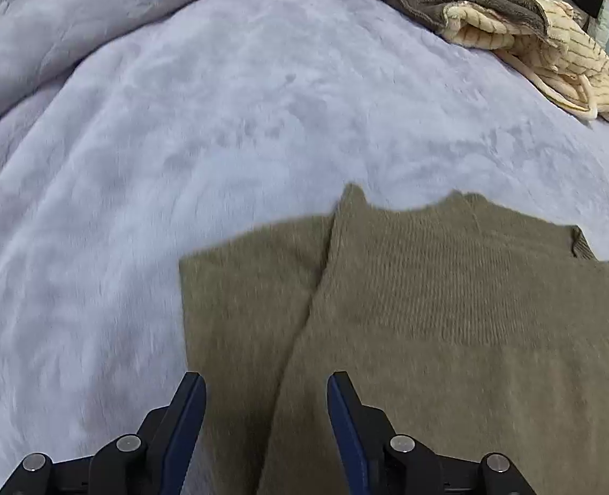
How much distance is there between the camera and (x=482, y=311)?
0.634ft

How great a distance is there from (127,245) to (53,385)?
0.307 feet

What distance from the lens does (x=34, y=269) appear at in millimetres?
153

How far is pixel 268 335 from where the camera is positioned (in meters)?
0.164

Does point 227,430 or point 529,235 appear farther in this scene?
point 529,235

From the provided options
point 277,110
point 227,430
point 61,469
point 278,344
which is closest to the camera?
point 61,469

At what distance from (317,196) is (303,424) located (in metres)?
0.131

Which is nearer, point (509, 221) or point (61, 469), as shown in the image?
point (61, 469)

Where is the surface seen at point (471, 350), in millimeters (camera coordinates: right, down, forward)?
(106, 60, 182)

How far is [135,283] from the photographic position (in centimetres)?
16.4

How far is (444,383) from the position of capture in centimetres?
17.1

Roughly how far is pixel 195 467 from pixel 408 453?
122 millimetres

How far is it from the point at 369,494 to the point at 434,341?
0.133 meters

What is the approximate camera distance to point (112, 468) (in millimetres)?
53

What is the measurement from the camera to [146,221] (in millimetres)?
178

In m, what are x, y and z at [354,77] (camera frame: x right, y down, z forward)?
(0.045, -0.145, 0.253)

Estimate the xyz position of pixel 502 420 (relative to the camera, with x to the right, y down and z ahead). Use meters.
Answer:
(0.134, 0.105, 0.167)

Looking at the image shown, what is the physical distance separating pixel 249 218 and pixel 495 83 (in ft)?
1.029

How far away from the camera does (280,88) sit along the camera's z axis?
231 mm

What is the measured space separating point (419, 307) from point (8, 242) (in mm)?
269

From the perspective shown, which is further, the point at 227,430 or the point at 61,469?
the point at 227,430

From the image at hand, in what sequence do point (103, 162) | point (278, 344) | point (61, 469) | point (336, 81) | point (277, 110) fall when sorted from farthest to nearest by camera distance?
1. point (336, 81)
2. point (277, 110)
3. point (103, 162)
4. point (278, 344)
5. point (61, 469)

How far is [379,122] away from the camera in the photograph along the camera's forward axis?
237 mm
